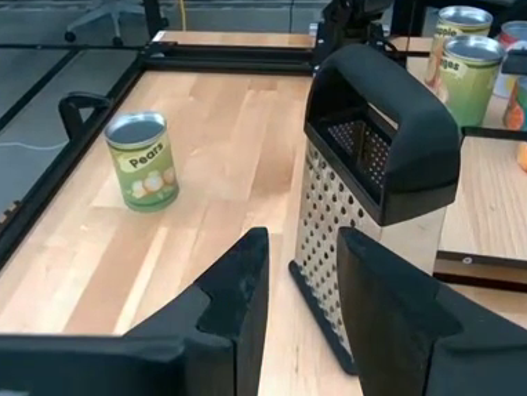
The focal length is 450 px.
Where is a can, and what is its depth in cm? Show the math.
Location: (137, 135)
Edges: (132, 113), (151, 210)
Size in pixels = √((151 - 132)² + (210 - 113)²) = 99 px
Real size ≈ 11.3 cm
Distance from the camera = focal length × real size / size in pixels = 450 × 11.3 / 99 = 51.4 cm
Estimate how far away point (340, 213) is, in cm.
31.2
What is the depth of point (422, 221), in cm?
27.4
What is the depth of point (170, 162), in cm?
50.7
